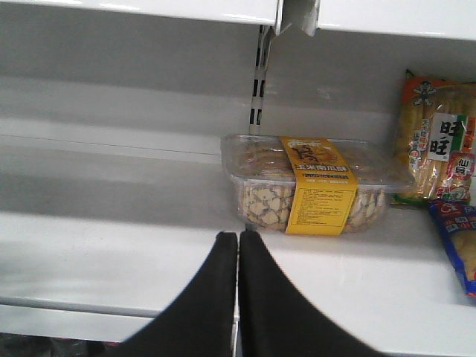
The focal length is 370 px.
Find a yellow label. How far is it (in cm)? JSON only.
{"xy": [326, 182], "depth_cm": 41.8}
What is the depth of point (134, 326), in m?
0.344
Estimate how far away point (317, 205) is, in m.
0.431
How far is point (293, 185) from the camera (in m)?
0.419
